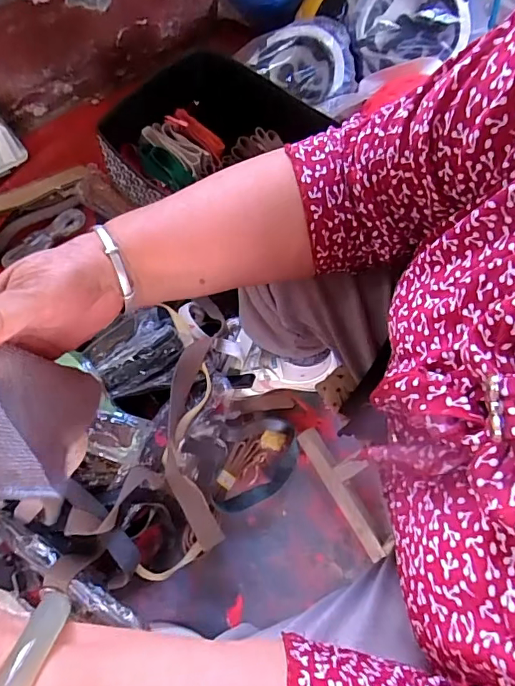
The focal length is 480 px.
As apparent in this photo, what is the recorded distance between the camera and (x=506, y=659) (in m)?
0.219

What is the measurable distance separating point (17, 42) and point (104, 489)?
33.29 inches

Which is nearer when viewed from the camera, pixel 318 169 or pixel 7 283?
pixel 7 283

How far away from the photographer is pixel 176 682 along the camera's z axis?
0.706 feet

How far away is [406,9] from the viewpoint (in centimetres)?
99.1

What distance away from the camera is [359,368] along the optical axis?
48.1cm

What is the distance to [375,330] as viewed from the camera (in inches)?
18.13

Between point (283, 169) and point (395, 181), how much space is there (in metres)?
0.082

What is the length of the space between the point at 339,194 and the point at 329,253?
44 mm

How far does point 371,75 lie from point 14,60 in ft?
2.402

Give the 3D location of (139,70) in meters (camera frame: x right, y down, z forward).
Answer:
(-0.286, -0.663, 1.089)

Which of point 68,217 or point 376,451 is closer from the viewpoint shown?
point 376,451

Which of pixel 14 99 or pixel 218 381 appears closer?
pixel 218 381

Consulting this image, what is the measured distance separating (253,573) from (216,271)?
0.561 m

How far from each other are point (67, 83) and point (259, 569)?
1.038 meters

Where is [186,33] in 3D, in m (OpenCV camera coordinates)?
(-0.173, -0.756, 1.091)

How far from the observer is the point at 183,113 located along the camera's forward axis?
939 millimetres

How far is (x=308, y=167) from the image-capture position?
0.334 meters

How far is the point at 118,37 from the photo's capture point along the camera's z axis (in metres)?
0.992

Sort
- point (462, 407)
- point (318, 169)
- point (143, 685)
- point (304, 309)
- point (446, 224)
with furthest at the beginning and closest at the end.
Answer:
1. point (304, 309)
2. point (318, 169)
3. point (446, 224)
4. point (462, 407)
5. point (143, 685)

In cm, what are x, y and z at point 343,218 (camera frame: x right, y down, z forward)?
(6.2, -9.3, 34.5)

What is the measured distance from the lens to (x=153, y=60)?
43.14 inches

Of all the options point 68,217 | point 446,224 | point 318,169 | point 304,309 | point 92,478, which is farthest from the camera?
point 68,217
